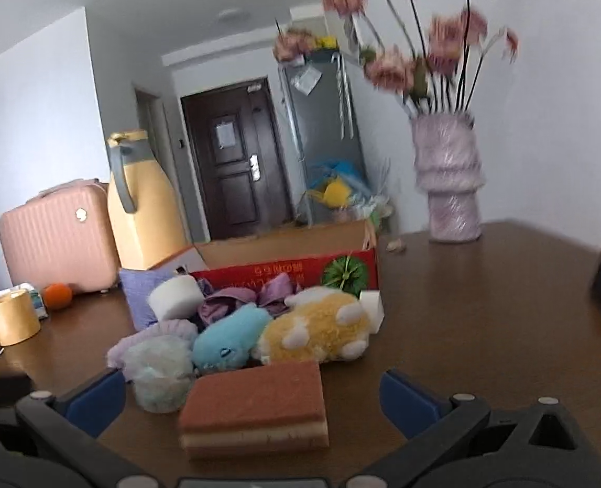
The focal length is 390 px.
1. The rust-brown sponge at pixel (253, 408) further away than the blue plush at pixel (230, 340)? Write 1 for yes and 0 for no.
0
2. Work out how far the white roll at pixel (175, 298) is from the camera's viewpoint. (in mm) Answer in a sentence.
The distance from the camera to the white roll at pixel (175, 298) is 396 mm.
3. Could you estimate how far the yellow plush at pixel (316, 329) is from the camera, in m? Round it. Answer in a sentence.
From the viewpoint of this photo, the yellow plush at pixel (316, 329) is 0.32 m away.
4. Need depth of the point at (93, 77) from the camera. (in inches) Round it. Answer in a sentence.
From where the picture was taken, the point at (93, 77) is about 103 in away.
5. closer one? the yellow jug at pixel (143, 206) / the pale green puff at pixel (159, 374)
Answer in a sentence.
Of the yellow jug at pixel (143, 206) and the pale green puff at pixel (159, 374), the shallower in depth is the pale green puff.
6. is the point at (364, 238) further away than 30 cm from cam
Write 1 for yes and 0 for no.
1
